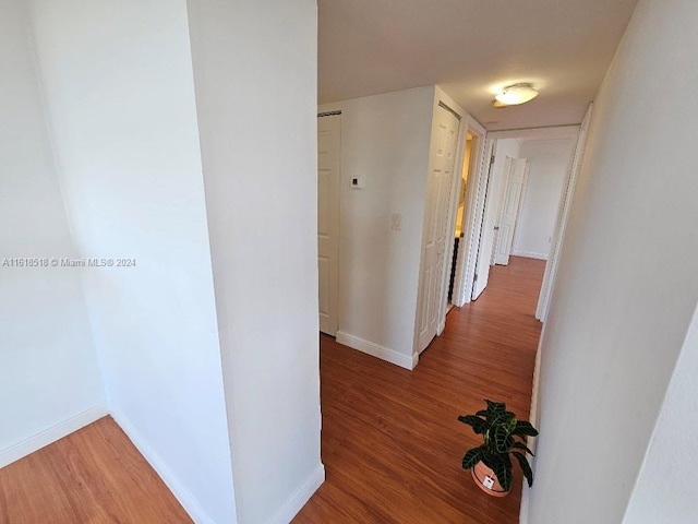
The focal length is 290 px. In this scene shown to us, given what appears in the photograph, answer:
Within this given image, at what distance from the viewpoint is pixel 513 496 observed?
146 cm

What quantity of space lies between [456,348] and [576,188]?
5.57 ft

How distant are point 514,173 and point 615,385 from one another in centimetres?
605

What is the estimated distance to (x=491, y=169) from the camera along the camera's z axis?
3.58 meters

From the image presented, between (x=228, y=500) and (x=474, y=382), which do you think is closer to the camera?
(x=228, y=500)

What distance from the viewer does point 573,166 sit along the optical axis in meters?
2.79

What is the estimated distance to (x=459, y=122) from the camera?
8.23 feet

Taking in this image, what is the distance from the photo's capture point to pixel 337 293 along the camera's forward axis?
2.73m

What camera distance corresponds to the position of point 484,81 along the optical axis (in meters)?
1.80

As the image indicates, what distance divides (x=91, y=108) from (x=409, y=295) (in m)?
2.10

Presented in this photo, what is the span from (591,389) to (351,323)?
2110 mm

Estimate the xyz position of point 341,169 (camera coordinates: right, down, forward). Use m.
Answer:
(-0.06, -0.78, 2.44)

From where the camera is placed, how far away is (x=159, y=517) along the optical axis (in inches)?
51.5

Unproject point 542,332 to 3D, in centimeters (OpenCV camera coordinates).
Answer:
(187, 68, 278)

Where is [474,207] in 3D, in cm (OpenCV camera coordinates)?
(149, -64, 339)

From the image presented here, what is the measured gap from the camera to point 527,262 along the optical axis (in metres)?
6.04

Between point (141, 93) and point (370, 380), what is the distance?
85.7 inches

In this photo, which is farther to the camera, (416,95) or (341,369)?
(341,369)

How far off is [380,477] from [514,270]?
5.06 meters

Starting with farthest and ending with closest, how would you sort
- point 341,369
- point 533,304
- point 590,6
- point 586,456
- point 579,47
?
point 533,304 → point 341,369 → point 579,47 → point 590,6 → point 586,456

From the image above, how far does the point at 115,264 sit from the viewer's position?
1309 mm

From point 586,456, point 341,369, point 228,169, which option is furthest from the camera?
point 341,369

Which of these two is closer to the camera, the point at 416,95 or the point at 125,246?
the point at 125,246
